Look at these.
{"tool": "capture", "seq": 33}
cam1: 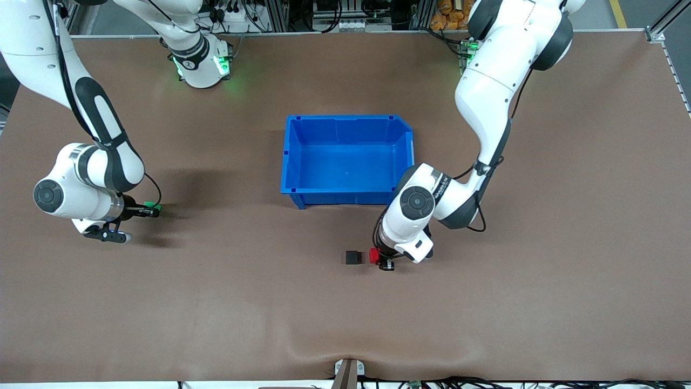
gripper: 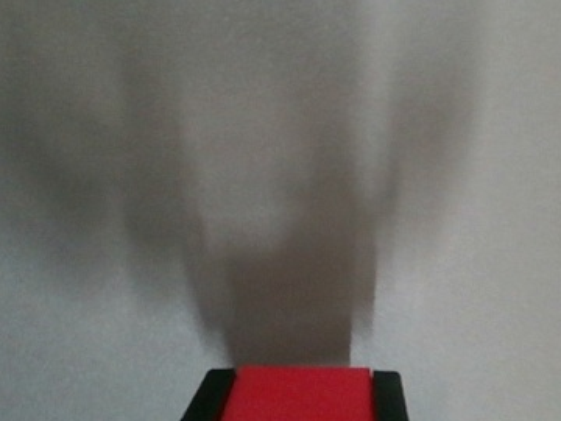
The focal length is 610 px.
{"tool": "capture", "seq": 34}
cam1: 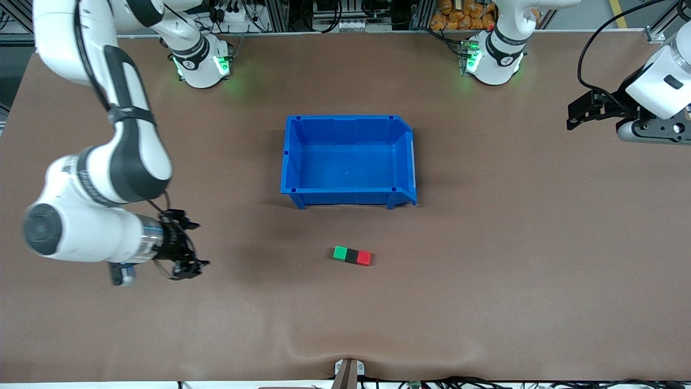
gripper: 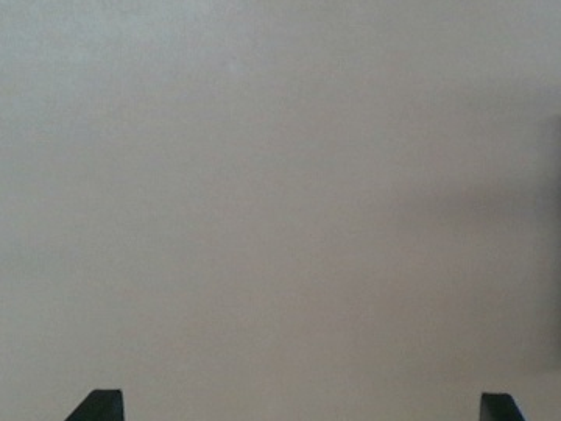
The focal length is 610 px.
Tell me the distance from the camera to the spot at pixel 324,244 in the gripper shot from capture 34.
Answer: ~617 mm.
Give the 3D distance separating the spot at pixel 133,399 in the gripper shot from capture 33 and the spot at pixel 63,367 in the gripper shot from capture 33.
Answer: ~23 mm.
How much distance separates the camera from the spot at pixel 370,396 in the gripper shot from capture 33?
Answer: ~143 mm.
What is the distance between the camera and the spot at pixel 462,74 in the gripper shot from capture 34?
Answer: ~558 mm.
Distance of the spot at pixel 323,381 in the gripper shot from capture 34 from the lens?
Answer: ~657 mm.
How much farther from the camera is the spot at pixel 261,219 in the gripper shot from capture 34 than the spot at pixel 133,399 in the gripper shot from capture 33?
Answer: 427 mm.
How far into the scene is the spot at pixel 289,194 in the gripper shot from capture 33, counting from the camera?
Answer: ~169 mm.
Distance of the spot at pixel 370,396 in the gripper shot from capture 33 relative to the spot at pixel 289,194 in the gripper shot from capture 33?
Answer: ~58 mm.
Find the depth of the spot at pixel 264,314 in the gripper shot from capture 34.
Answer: ~645 mm.
